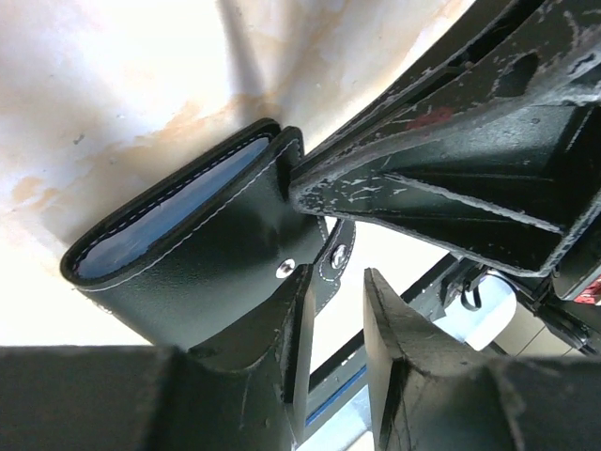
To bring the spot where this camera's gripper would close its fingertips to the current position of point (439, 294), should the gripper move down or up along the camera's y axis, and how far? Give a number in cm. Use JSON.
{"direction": "down", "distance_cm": 5.4}

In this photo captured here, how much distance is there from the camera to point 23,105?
3.42 inches

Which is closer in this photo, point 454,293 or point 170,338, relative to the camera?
point 170,338

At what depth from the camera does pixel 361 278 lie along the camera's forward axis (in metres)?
0.262

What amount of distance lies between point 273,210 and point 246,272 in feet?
0.080

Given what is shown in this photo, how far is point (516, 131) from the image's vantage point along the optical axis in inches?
3.54

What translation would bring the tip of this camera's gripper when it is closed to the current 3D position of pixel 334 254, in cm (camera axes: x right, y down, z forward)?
(0.2, -0.7, 2.4)

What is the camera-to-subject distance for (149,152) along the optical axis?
111mm

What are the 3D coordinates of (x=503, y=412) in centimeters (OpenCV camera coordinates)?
(1.5, 1.4, 2.9)

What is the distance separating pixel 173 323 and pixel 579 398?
12.1 centimetres

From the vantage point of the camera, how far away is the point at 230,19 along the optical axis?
10.1cm

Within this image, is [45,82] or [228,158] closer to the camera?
[45,82]

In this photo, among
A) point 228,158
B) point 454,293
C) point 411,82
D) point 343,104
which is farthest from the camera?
point 454,293

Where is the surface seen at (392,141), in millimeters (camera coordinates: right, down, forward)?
(23, -20, 97)

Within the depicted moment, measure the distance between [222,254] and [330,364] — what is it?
0.248 metres

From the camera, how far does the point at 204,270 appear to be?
0.127m

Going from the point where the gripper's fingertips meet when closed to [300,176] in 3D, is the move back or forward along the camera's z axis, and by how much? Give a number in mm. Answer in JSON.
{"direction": "back", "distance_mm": 22}

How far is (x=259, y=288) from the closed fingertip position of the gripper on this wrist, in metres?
0.029

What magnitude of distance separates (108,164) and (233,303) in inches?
2.53

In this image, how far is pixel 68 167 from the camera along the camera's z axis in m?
0.101

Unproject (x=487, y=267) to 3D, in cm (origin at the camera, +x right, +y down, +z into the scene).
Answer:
(20.5, 4.6, 42.7)

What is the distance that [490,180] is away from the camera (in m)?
0.103

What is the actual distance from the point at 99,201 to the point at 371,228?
14.8cm

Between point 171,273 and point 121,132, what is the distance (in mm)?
40

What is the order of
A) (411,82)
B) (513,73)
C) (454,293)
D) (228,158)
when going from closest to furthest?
(513,73)
(411,82)
(228,158)
(454,293)

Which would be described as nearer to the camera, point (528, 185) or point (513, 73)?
point (513, 73)

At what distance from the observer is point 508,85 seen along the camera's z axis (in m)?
0.073
